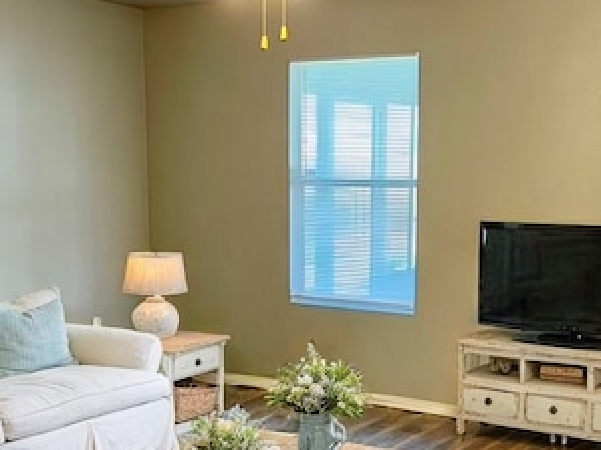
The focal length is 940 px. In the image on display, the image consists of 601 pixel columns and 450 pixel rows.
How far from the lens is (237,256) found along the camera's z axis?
6.66 metres

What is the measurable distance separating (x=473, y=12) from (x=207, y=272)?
8.55 feet

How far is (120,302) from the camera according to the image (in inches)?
265

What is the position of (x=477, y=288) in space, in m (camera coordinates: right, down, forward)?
(1.08, 0.39, 5.70)

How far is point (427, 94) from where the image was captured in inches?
229

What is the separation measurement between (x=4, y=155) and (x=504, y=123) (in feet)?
9.90

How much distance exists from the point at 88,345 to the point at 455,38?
2803mm

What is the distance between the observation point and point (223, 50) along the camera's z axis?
662 cm

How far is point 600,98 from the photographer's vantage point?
5.26m

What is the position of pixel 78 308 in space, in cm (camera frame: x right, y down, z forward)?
(-150, 57, 641)

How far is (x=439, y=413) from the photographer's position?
5863mm

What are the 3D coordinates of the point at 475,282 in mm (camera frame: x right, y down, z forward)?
(1074, 354, 5716)

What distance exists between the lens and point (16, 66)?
5.92 m

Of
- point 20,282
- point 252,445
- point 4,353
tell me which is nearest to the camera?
point 252,445

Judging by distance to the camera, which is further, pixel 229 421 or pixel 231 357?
pixel 231 357

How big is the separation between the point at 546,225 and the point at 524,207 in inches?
10.8

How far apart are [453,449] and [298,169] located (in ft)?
7.37

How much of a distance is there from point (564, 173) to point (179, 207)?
2.83 metres

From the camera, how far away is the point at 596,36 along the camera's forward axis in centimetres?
525

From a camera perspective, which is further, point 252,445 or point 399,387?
point 399,387

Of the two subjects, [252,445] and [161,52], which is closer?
[252,445]

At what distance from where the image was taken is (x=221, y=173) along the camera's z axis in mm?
6677

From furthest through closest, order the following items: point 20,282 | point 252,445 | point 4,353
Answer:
point 20,282
point 4,353
point 252,445
